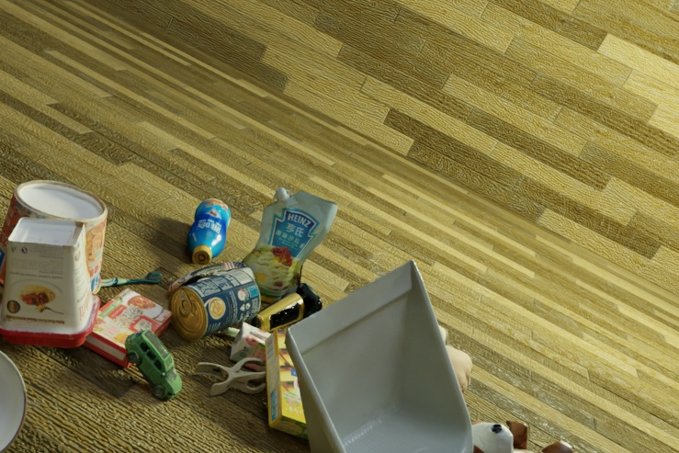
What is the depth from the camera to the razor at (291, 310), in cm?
129.9
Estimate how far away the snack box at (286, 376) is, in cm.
107.6
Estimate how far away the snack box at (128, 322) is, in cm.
108.6
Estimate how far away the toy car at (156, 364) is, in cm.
100.1
